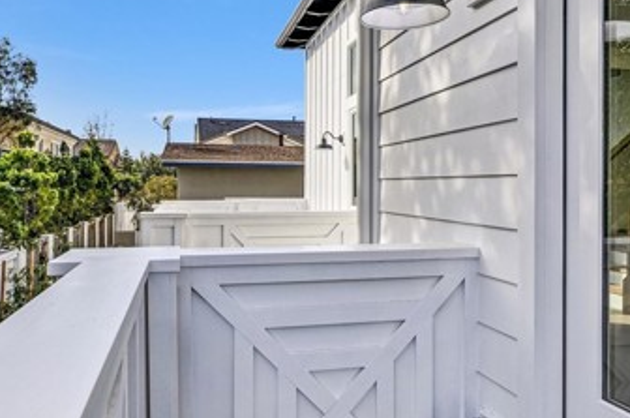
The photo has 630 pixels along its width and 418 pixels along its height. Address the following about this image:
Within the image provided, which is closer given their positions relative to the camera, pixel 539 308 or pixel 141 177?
pixel 539 308

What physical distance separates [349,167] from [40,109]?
20994 mm

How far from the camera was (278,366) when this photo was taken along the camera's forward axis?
214cm

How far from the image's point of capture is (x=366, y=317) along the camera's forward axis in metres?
2.21

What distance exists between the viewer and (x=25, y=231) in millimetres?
7908

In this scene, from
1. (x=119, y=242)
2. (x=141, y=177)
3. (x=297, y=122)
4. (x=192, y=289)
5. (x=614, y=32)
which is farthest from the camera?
(x=297, y=122)

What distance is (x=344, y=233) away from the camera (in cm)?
520

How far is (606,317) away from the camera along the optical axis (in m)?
1.69

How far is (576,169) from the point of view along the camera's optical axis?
1789 millimetres

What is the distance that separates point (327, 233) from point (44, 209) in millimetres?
5234

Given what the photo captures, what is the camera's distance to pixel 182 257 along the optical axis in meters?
2.06

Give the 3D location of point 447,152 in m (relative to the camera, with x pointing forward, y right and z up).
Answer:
(2.53, 0.57, 0.25)

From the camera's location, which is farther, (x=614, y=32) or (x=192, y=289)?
(x=192, y=289)

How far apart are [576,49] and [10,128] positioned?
24071 mm

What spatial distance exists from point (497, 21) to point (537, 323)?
1058 millimetres

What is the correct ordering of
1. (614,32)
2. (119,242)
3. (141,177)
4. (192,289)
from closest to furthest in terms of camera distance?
(614,32)
(192,289)
(119,242)
(141,177)

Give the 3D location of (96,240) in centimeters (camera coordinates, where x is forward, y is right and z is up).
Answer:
(1070, -406, -58)

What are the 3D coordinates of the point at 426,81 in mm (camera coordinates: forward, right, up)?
(2743, 524, 605)

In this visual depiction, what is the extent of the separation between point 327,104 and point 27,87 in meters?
19.8

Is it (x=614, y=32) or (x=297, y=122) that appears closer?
(x=614, y=32)

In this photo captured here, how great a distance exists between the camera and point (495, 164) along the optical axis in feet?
6.93

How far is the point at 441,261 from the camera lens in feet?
7.33

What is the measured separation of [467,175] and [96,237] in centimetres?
962
